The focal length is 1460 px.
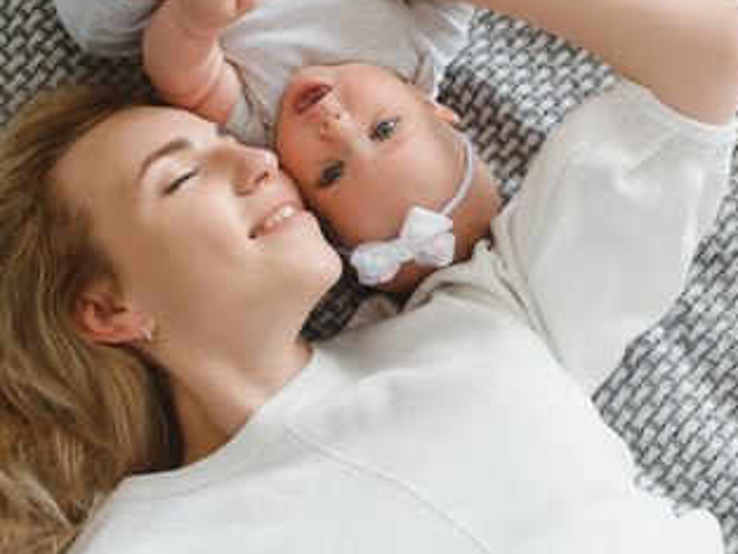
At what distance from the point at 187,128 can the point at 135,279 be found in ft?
0.40

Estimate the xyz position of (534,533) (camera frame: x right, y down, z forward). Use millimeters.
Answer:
(124, 193, 1103)

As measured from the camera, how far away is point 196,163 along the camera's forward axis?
1.13 m

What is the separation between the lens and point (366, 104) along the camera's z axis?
115 cm

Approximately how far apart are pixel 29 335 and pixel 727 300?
585mm

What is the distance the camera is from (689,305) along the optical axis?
126cm

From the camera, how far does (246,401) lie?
1173 mm

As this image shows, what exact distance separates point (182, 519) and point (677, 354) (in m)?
0.44

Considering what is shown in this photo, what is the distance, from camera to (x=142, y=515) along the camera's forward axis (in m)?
1.16

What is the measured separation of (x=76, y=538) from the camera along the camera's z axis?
119 centimetres

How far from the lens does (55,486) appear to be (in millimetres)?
1209

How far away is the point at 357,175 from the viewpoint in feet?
3.76

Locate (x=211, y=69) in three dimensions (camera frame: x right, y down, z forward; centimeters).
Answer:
(-12, -16, 117)

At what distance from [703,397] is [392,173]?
0.34 m

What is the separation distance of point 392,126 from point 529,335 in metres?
0.20

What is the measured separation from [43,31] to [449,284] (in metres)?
0.42

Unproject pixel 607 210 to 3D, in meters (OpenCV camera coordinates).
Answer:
(0.18, -0.05, 1.12)

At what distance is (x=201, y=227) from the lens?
1.11 meters
